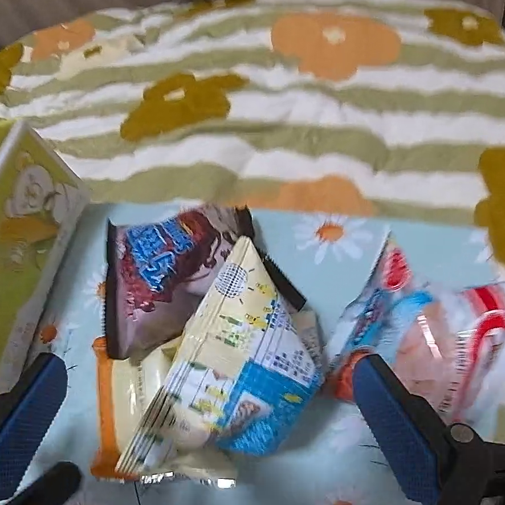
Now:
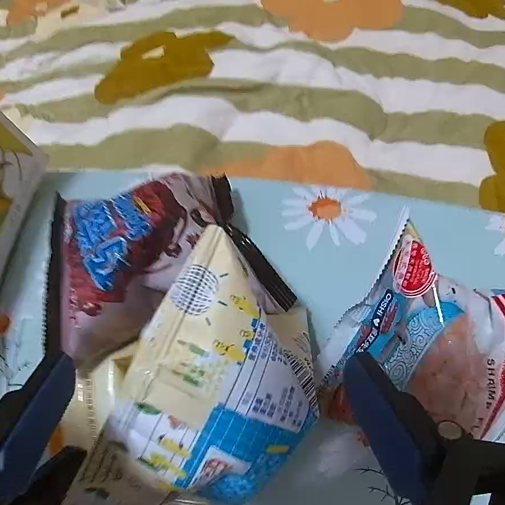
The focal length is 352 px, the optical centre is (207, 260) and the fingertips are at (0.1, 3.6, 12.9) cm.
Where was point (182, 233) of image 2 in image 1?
[217, 250]
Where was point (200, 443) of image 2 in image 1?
[236, 389]
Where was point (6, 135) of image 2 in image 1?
[56, 169]
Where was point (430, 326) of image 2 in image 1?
[408, 312]
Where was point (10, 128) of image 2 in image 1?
[59, 162]
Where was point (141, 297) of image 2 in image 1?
[183, 300]
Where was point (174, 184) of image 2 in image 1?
[208, 213]
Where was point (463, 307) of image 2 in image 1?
[434, 296]
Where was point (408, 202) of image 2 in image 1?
[401, 222]
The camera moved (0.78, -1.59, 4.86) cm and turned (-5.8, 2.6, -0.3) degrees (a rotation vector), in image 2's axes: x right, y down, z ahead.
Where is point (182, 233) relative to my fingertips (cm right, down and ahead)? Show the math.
Match in image 1: (217, 250)
Lens distortion: small
Corrected for the turn = (217, 250) rotated by (5.8, -2.6, 0.3) degrees = (201, 214)
Disparity in x = 201 - 182 = 19 px
Pixels from centre = 201 - 207 = -6 px
Depth = (focal length * move right - pixels from centre * move ahead) / disparity = (352 * 0.78 - (-6) * 4.86) / 19 = (274.56 - (-29.16)) / 19 = 303.72 / 19 = 16.0 cm
Right of the camera = (x - centre x) * depth / focal length = (182 - 207) * 16.0 / 352 = -1.1 cm
Down from the camera = (y - centre y) * depth / focal length = (233 - 260) * 16.0 / 352 = -1.2 cm
From the fingertips = (right, down, depth) - fingertips = (-1.1, -1.2, 16.0) - (0.1, 3.6, 12.9) = (-1.2, -4.8, 3.1) cm
Would closing now pinch that exact spot? no
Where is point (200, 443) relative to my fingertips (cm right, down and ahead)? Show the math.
Match in image 1: (236, 389)
Lens distortion: too large to triangulate
Depth by eye: about 9.6 cm
Right of the camera: about -0.2 cm
Down from the camera: about 5.6 cm
From the fingertips = (right, down, depth) - fingertips = (-0.2, 5.6, 9.6) - (0.1, 3.6, 12.9) = (-0.3, 2.0, -3.3) cm
Would closing now pinch that exact spot? maybe
